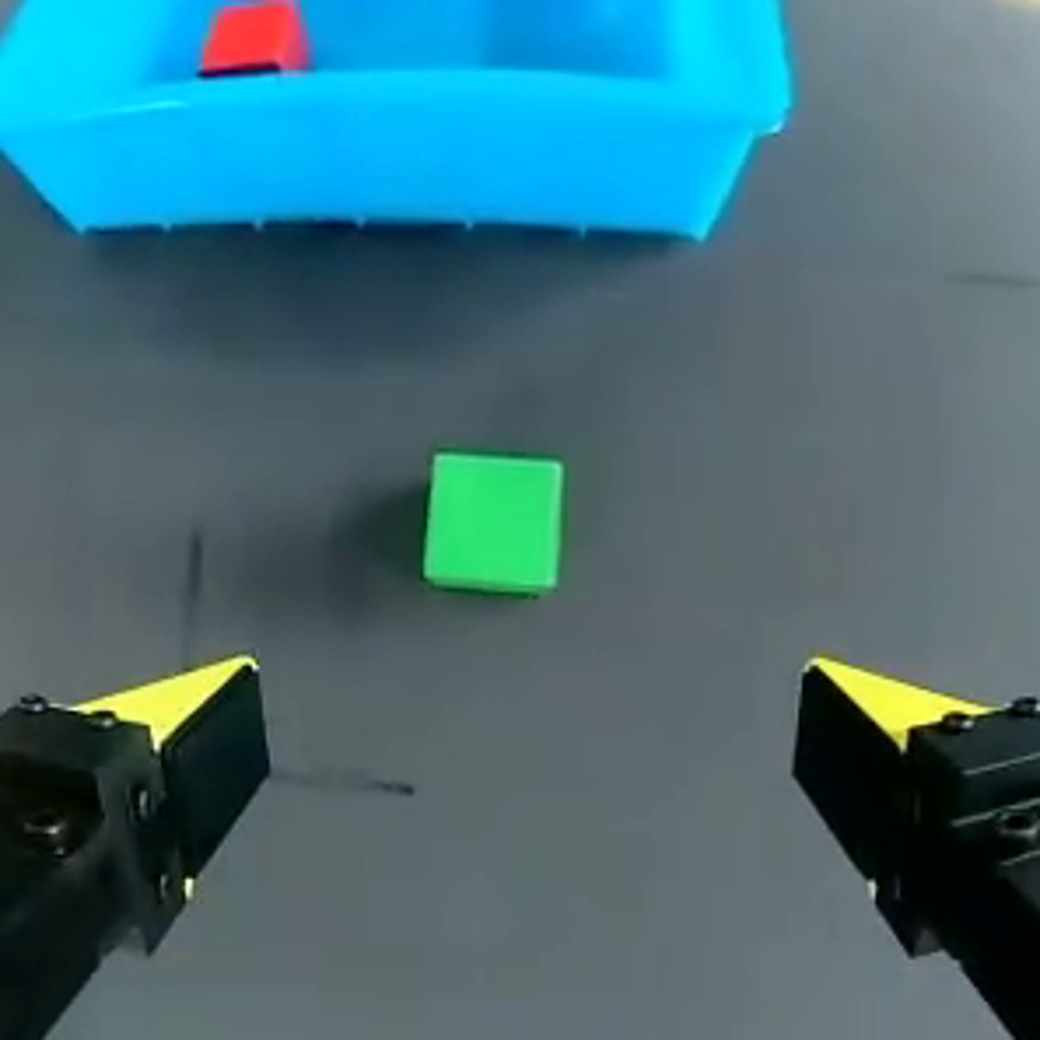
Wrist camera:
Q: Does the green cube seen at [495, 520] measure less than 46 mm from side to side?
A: Yes
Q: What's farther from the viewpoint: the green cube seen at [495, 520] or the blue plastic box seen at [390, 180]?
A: blue plastic box
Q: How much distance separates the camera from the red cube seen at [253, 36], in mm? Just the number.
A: 207
